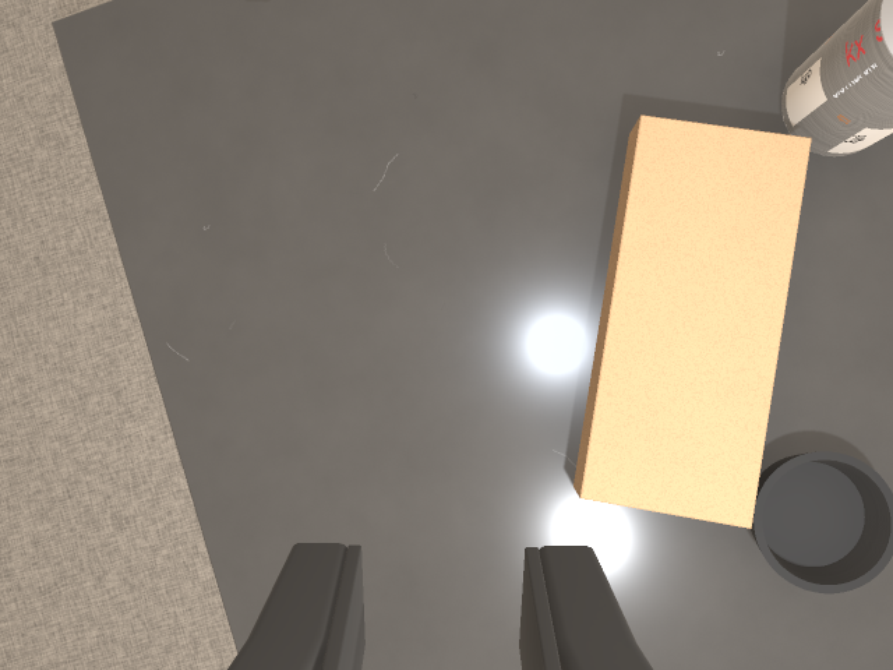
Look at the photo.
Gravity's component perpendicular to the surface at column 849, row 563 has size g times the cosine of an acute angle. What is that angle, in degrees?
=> About 77°
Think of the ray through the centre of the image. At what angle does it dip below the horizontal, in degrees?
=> About 86°
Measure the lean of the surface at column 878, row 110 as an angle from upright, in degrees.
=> About 0°
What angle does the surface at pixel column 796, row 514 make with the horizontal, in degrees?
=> About 0°
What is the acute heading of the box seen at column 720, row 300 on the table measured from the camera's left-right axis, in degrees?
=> About 81°
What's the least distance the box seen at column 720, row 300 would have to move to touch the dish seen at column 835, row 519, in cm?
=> About 0.4 cm
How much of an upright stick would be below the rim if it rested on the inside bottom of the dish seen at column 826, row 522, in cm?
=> About 2.1 cm
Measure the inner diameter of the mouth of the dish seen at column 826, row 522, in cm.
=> About 7.3 cm
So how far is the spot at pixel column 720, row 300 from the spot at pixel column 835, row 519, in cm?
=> About 15.8 cm
